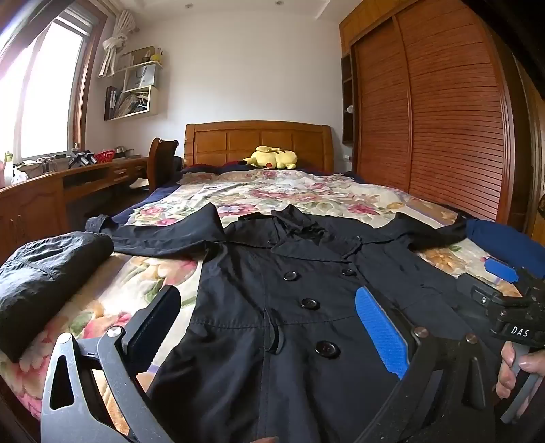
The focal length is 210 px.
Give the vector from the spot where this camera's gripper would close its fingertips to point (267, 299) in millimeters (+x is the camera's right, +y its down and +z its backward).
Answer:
(1, 57, -148)

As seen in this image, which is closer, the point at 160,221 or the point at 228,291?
the point at 228,291

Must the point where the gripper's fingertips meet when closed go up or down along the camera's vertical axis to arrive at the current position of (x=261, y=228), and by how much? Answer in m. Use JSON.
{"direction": "up", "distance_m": 0.041}

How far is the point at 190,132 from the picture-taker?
67.53 inches

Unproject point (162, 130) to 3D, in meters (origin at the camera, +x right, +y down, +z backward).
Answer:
(-1.016, -0.992, -1.722)

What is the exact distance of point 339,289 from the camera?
11.56 inches

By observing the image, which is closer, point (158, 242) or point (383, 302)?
point (383, 302)

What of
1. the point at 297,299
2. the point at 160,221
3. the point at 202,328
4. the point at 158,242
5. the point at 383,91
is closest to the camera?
the point at 202,328

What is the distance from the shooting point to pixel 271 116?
1.813 m

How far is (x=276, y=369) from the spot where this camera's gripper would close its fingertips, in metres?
0.096

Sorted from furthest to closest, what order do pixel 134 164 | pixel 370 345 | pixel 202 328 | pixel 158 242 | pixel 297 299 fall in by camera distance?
1. pixel 134 164
2. pixel 158 242
3. pixel 297 299
4. pixel 202 328
5. pixel 370 345

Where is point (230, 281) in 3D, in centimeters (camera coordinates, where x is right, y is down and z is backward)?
(-5.4, 7.4, -30.6)

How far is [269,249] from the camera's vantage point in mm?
439

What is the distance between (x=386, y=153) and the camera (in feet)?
4.018

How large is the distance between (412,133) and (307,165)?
1055mm

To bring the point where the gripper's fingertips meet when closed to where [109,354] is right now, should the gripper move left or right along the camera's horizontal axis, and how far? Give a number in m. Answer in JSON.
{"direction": "left", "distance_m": 0.056}

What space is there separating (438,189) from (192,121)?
2.015 m

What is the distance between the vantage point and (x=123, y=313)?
0.767 feet

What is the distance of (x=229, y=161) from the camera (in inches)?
70.03

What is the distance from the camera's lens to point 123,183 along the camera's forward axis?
1395mm

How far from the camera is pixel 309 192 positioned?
3.455 feet

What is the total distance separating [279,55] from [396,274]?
7.317ft

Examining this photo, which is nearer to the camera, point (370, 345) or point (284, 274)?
point (370, 345)

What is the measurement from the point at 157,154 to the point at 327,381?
1344 millimetres

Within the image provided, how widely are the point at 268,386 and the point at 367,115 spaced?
1.795 metres

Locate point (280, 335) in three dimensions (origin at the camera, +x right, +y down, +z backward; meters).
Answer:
(0.015, 0.111, -0.208)

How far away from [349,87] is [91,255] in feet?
7.552
